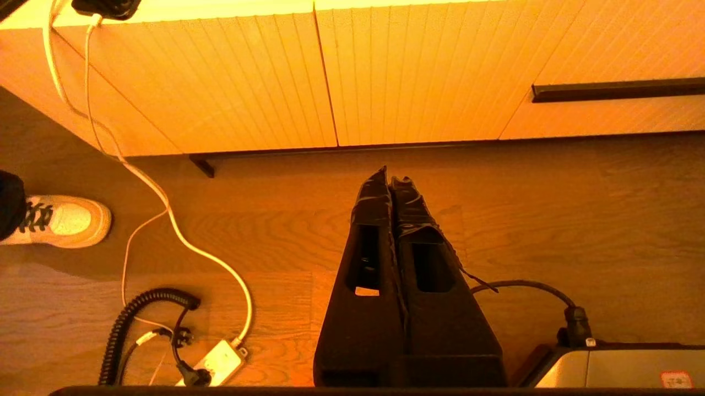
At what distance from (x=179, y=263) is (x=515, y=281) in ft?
2.341

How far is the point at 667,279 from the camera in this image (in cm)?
70.8

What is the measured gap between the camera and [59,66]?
1.577ft

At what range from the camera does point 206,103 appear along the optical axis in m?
0.568

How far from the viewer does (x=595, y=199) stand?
771mm

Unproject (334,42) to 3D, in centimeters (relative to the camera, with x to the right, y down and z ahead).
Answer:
(-2.2, -20.7, 46.0)

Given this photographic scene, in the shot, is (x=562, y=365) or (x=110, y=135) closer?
(x=562, y=365)

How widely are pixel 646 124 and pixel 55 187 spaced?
128.9 cm

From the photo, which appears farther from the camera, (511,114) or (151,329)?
(151,329)

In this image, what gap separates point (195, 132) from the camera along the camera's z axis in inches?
25.51

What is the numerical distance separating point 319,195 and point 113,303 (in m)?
0.499

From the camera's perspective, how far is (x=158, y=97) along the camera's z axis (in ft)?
1.805

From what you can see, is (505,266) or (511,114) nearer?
(511,114)

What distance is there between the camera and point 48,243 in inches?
32.74

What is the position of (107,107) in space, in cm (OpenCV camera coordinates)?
(-38.9, -15.5, 57.2)

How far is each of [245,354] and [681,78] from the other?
2.852 ft

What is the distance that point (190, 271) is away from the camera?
784 mm

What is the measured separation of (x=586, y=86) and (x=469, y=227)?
34.6cm

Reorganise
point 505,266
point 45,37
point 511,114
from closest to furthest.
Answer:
point 45,37 → point 511,114 → point 505,266

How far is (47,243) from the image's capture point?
32.76 inches

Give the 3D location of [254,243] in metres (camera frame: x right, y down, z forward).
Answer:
(-0.213, 0.085, 0.797)

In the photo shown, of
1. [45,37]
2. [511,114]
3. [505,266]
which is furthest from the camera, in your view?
[505,266]

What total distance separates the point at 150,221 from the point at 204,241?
0.469 ft
